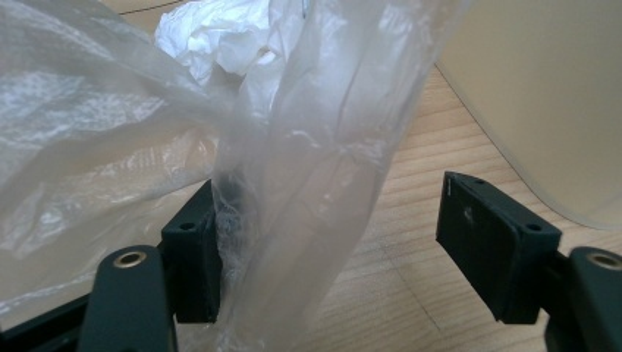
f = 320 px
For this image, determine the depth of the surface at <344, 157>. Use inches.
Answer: 5.1 in.
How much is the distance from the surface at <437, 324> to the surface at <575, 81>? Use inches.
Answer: 3.9 in.
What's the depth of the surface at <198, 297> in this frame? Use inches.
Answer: 2.9 in.
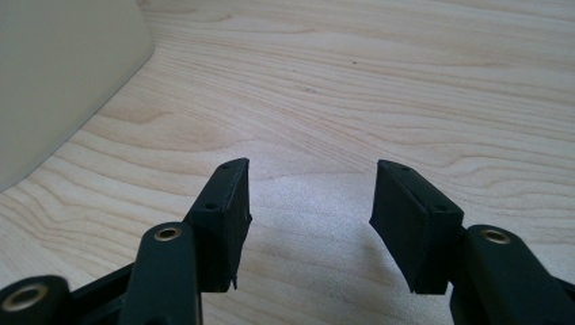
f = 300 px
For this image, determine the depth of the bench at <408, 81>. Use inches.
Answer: 6.3 in.
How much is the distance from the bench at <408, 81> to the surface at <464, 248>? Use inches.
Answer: 4.6 in.
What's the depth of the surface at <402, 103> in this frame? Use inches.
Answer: 6.0 in.
